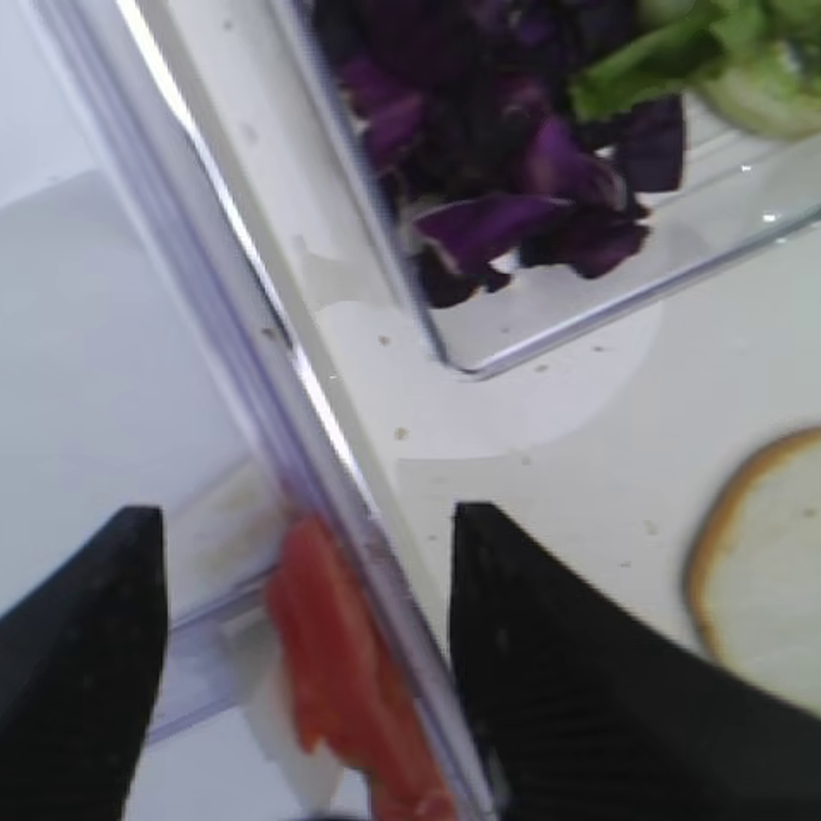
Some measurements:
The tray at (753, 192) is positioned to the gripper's right.
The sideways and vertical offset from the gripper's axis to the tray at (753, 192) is 12.9 centimeters to the right and 3.0 centimeters up.
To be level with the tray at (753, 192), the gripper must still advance 14.0 centimeters.
